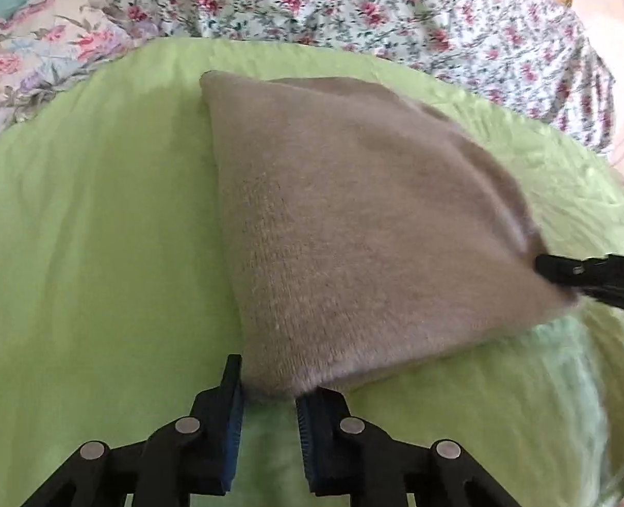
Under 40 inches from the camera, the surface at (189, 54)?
yep
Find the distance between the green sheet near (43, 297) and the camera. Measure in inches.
The picture puts the green sheet near (43, 297) at a depth of 5 inches.
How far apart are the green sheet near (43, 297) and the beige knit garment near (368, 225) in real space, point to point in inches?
The actual distance between the green sheet near (43, 297) and the beige knit garment near (368, 225) is close to 7 inches.
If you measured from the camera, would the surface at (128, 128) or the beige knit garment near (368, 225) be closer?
Of the surface at (128, 128) and the beige knit garment near (368, 225), nearest the camera position is the beige knit garment near (368, 225).
